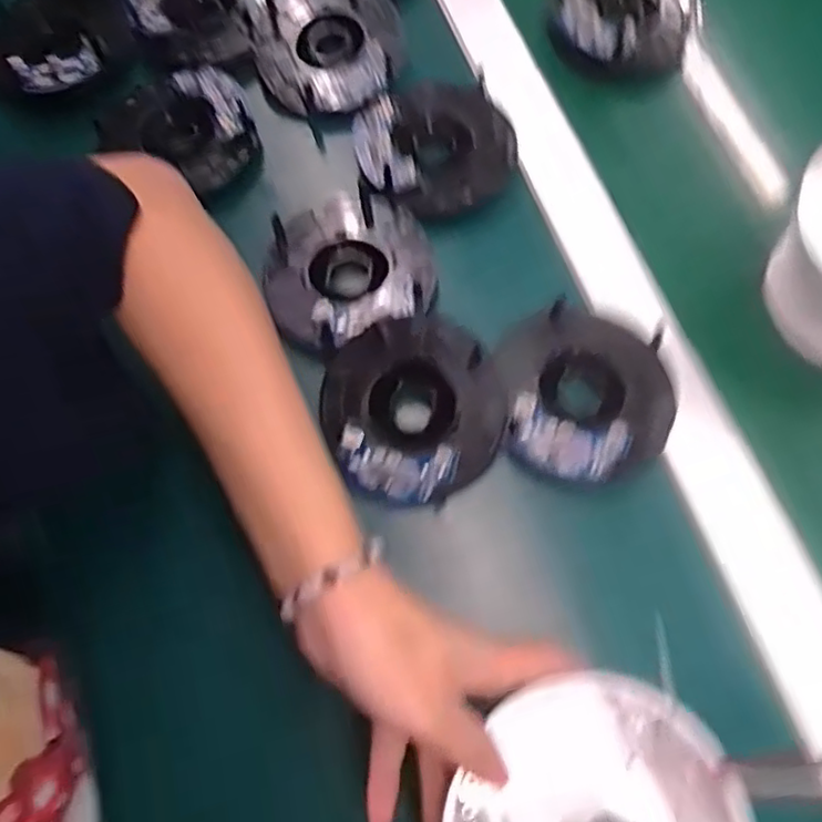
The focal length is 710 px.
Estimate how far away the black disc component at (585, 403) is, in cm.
39.9
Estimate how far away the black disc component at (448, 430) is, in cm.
39.4
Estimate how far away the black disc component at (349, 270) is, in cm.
43.0
